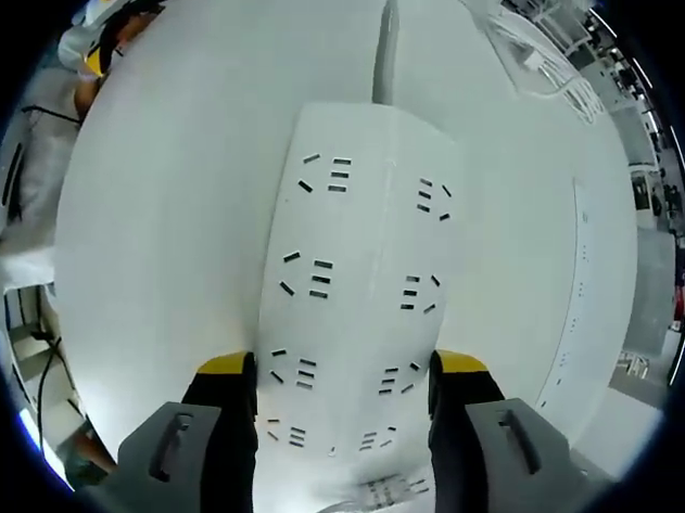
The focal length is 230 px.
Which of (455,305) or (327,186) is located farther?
(455,305)

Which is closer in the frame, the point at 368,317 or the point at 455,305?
the point at 368,317

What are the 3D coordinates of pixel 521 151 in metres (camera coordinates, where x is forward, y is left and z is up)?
(0.131, -0.147, 0.087)

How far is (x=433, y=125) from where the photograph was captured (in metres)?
0.12

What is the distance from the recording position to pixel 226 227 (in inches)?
4.49

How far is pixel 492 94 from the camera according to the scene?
0.13m

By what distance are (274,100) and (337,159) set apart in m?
0.07

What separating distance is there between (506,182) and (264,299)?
0.567 feet

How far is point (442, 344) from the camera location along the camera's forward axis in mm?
127

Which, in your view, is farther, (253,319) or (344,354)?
(253,319)

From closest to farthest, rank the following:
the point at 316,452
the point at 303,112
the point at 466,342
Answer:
1. the point at 316,452
2. the point at 303,112
3. the point at 466,342

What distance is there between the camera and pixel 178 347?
0.371 ft

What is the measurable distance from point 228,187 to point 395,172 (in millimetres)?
89

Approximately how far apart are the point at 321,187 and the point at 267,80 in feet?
0.32

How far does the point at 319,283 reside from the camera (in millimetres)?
91

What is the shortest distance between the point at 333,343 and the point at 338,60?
174mm

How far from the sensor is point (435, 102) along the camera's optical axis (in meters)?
0.12

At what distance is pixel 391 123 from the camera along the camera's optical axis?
0.300 feet

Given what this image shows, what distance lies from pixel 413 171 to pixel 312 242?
0.176ft

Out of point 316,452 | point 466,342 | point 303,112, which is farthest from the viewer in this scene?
point 466,342

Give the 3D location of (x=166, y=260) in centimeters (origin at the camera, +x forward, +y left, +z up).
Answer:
(11.1, 10.8, -0.3)

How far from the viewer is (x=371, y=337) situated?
89 millimetres

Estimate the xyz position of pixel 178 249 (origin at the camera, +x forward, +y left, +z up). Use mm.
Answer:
(112, 97, 4)
